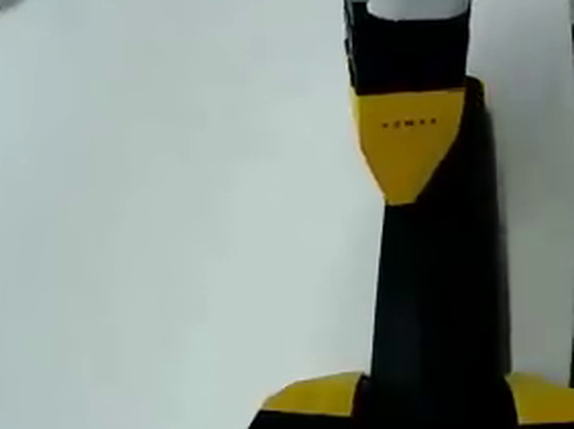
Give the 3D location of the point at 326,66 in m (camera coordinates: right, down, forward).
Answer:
(0.018, -0.075, 0.210)

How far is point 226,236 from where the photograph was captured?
0.176 metres

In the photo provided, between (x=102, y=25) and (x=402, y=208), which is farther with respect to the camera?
(x=102, y=25)

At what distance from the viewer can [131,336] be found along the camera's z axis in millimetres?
167

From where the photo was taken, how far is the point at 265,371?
5.66 inches

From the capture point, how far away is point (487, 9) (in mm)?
201

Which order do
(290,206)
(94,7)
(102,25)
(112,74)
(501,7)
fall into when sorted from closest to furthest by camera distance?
(290,206) → (501,7) → (112,74) → (102,25) → (94,7)

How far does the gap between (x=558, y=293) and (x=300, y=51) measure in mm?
176

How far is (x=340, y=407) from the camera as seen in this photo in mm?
93

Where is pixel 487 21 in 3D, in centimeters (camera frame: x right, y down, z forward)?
(10.3, -10.5, 19.6)

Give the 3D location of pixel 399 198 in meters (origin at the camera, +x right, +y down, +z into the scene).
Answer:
(0.031, -0.004, 0.117)

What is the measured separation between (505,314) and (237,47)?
0.668ft

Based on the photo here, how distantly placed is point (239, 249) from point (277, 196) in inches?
1.07

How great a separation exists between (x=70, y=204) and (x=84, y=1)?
0.287m

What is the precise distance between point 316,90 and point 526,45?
0.110m

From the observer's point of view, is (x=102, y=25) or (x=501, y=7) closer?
(x=501, y=7)

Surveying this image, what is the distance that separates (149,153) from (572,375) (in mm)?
211

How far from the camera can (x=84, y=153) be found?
238 mm

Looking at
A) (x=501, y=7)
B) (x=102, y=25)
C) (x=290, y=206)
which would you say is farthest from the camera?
(x=102, y=25)

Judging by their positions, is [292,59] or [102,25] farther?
[102,25]

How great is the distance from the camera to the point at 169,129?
22.2cm

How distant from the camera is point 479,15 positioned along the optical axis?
200 millimetres

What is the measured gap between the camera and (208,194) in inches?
7.49
